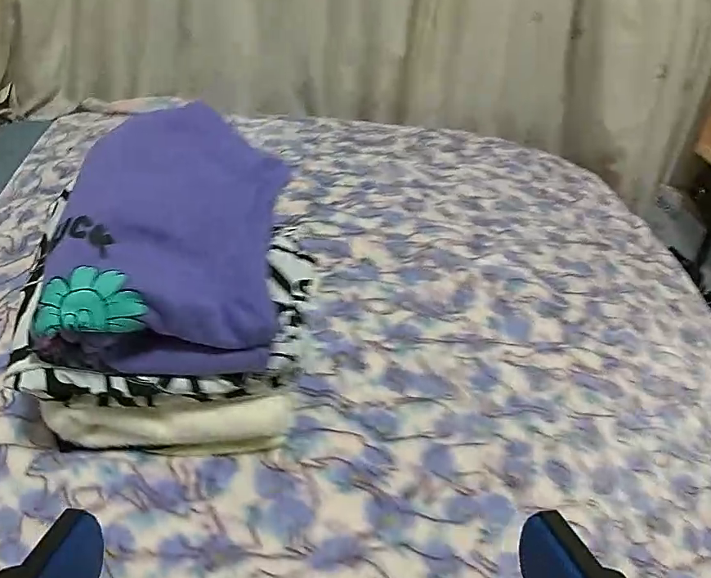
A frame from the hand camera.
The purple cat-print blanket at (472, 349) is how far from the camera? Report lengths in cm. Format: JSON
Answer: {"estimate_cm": 68.5}
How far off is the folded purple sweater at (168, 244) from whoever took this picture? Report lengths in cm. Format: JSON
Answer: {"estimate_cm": 43.7}
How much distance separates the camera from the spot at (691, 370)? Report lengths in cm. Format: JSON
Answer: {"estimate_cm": 76.8}
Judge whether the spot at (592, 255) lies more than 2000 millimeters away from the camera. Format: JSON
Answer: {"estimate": false}
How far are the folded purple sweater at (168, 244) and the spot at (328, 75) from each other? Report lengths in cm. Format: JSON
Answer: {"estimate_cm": 97.1}
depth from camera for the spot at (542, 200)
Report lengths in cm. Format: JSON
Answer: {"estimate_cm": 108.3}
